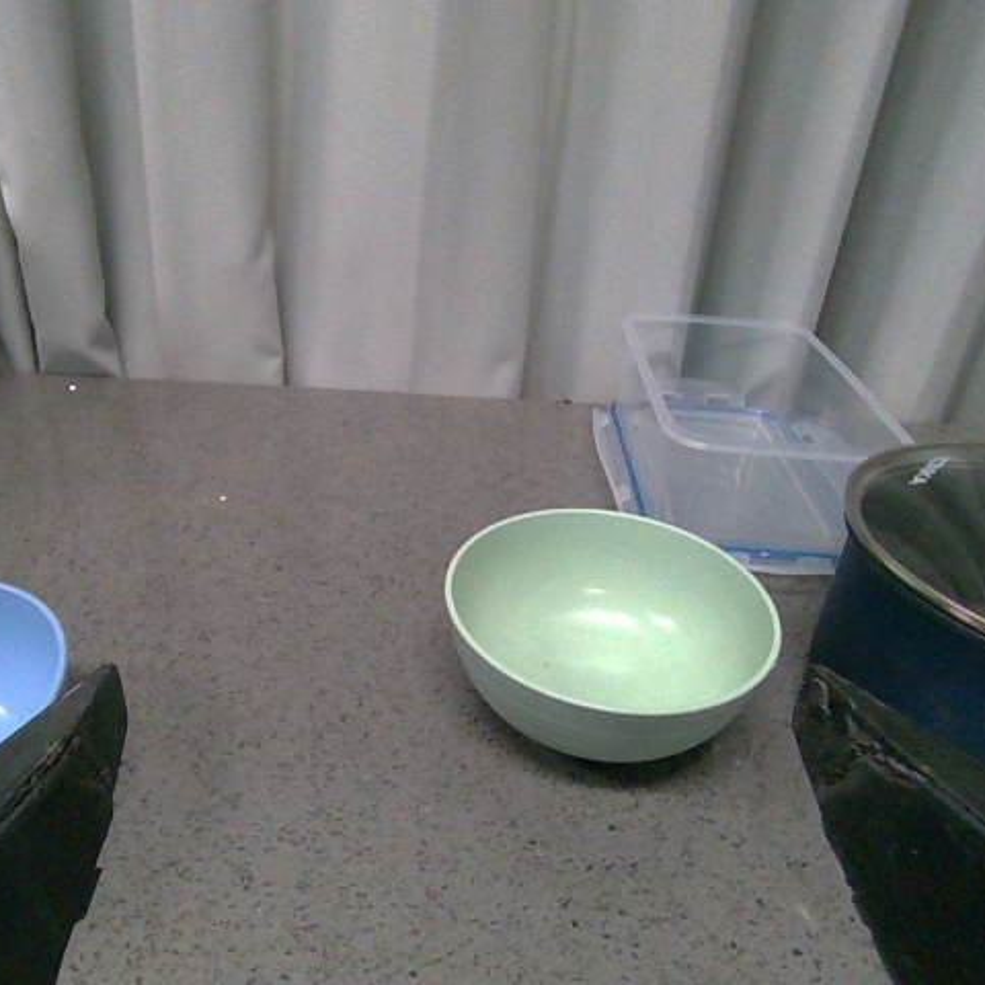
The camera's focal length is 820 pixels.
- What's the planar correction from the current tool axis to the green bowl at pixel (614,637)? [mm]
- Right: 106 mm and down: 184 mm
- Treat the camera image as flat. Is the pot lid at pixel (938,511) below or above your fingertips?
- Above
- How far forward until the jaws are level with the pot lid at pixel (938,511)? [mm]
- Roughly 235 mm
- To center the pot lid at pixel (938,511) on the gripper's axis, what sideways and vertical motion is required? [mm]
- Right: 241 mm and down: 114 mm
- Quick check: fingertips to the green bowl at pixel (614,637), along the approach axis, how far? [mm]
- Roughly 233 mm
